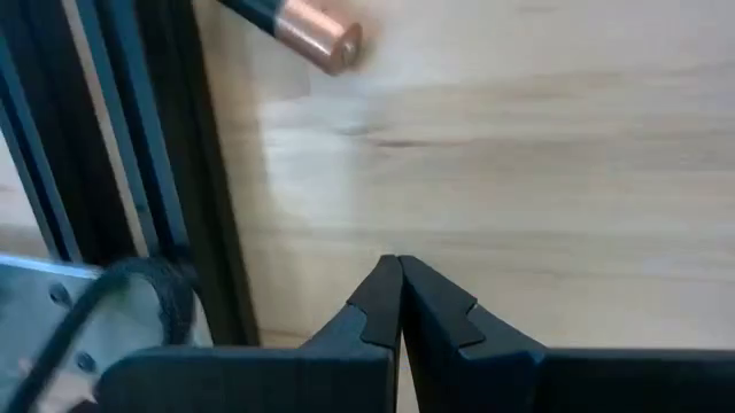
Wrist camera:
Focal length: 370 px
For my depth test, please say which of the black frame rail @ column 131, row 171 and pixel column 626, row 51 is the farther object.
the black frame rail @ column 131, row 171
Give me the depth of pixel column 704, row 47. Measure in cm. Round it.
about 7 centimeters
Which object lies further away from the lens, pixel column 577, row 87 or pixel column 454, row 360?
pixel column 577, row 87
